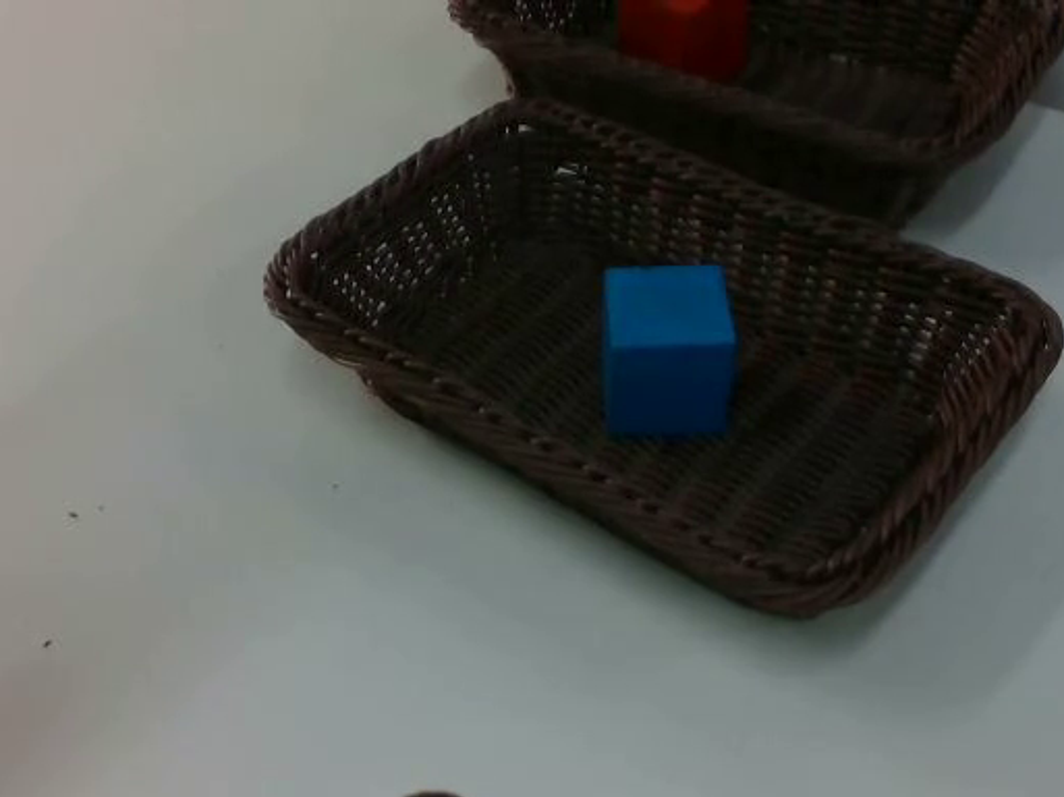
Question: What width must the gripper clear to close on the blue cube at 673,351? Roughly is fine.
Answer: 0.05 m

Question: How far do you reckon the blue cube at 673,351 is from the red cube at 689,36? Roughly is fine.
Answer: 0.25 m

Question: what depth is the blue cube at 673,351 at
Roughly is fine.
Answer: 0.49 m

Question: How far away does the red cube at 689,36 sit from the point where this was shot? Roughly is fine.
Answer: 0.66 m

